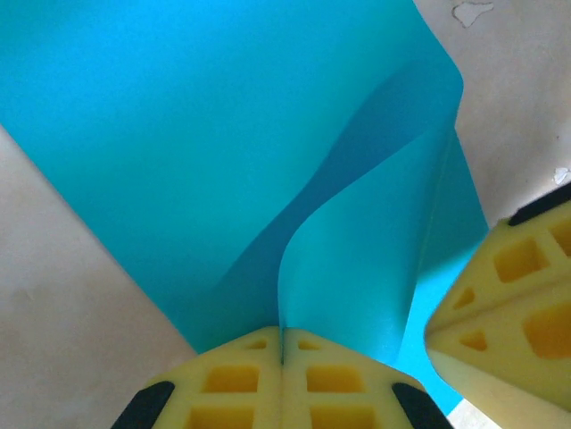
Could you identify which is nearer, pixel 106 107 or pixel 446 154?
pixel 106 107

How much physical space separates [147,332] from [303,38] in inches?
3.09

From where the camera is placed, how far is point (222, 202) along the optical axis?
8.2cm

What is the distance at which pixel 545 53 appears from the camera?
117 mm

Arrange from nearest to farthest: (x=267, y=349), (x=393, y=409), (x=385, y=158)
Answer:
(x=393, y=409)
(x=267, y=349)
(x=385, y=158)

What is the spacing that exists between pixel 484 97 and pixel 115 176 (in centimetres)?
11.0

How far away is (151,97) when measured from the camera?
0.073m

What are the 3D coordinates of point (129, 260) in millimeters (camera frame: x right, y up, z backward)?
(-33, -9, -77)

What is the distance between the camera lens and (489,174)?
0.116m

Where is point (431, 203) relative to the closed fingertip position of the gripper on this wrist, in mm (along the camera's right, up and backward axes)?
(45, 39, -13)

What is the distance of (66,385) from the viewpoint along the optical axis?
0.076 meters

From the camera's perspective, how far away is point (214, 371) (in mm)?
70

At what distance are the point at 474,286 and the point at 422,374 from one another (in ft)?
0.171

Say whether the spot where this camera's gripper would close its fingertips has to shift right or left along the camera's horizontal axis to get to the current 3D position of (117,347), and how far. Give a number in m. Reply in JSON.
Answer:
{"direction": "left", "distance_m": 0.038}

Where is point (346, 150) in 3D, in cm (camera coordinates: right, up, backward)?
(1.8, 1.8, -9.3)

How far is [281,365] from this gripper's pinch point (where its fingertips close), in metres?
0.024

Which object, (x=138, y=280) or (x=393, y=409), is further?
(x=138, y=280)

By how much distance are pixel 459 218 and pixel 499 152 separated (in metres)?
0.027

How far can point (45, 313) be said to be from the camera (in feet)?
0.237

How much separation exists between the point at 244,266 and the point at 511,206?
0.326 ft

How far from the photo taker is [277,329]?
8.8cm

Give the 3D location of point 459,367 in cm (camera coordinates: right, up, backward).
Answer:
(3.9, -3.3, -7.6)

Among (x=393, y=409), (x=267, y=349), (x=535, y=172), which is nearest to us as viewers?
(x=393, y=409)

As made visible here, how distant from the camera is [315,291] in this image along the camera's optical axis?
0.313 feet

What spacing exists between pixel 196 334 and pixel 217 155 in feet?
0.142

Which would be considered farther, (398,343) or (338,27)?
(398,343)

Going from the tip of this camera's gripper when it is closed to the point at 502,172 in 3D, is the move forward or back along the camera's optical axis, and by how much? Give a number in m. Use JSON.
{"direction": "forward", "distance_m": 0.025}
